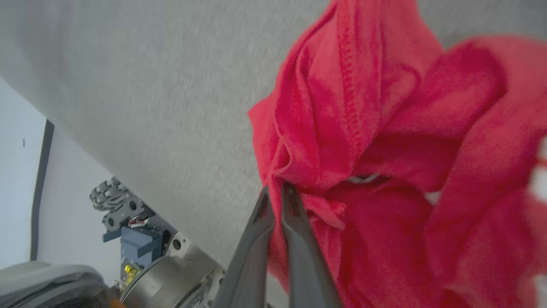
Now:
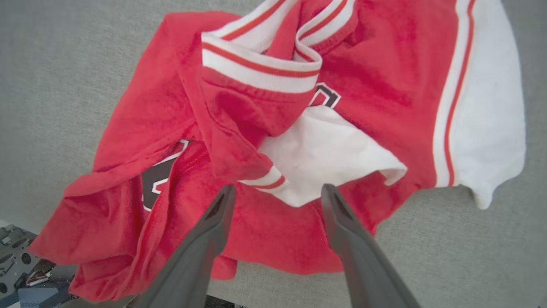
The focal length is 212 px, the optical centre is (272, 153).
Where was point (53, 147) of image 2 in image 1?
[191, 161]
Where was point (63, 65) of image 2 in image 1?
[219, 80]
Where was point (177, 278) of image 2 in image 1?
on the gripper
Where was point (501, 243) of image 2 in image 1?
out of view
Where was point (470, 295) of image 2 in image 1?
out of view
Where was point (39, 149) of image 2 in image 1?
[176, 157]
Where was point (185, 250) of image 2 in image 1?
on the gripper
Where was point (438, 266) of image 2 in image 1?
out of view
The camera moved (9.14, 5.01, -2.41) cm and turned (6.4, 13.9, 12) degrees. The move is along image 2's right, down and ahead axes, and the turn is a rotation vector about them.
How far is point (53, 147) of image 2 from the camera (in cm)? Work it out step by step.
Match in image 1: (191, 161)
Lens distortion: too large to triangulate
Depth by eye ≈ 18.3 cm
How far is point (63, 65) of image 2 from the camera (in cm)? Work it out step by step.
Match in image 1: (219, 80)
Lens distortion: too large to triangulate
Depth by eye ≈ 17.0 cm
